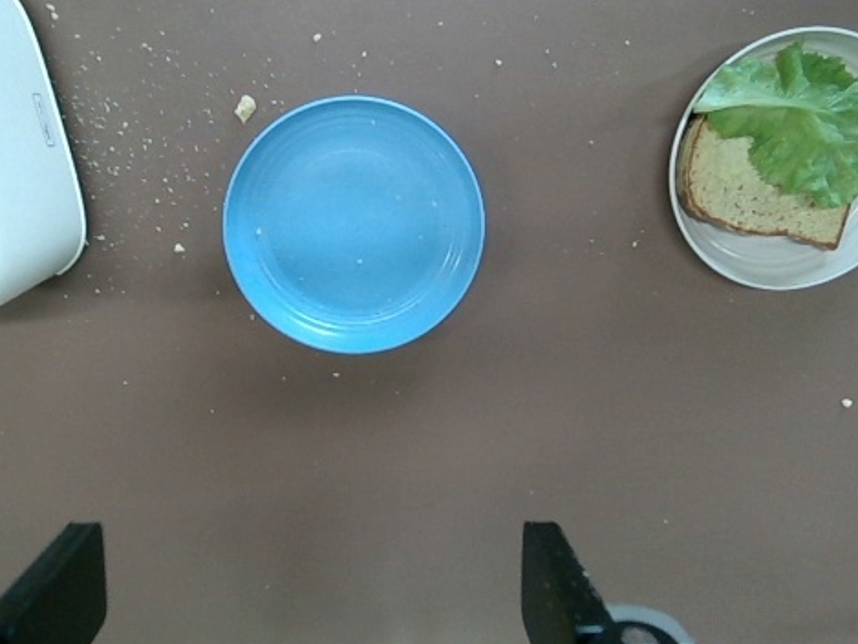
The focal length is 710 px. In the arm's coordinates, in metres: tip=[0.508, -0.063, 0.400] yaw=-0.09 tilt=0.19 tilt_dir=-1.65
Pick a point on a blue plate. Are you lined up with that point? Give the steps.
Blue plate: at (352, 202)
Where the gripper would land: (345, 209)
Offset right in the image: about 0.006 m
Offset up in the image: about 0.006 m
Image right, in the arm's axes = (cos(yaw), sin(yaw)) = (cos(-0.09), sin(-0.09)) = (0.996, -0.090)
Image up, in the arm's axes = (-sin(yaw), cos(yaw)) = (0.090, 0.996)
Move = offset right * image right + offset up * image up = 0.006 * (0.996, -0.090) + 0.006 * (0.090, 0.996) = (0.007, 0.005) m
Goal = tip + move = (0.508, -0.063) + (0.007, 0.005) = (0.515, -0.058) m
Length of the move = sqrt(0.007^2 + 0.005^2) = 0.009 m
Lined up (within 0.02 m)? 0.009 < 0.02, so yes
